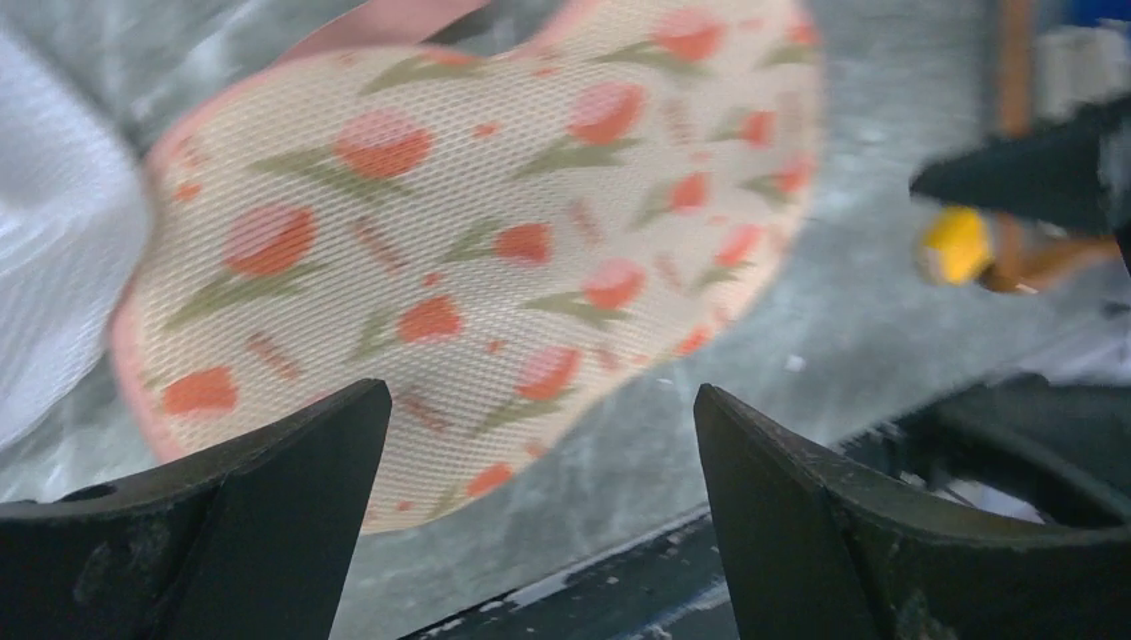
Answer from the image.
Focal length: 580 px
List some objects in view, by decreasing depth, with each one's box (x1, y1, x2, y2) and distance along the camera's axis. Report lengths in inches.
1. yellow plastic object: [919, 207, 994, 285]; 15.5 in
2. floral fabric bib: [113, 0, 822, 532]; 8.1 in
3. white cloth: [0, 19, 151, 448]; 6.0 in

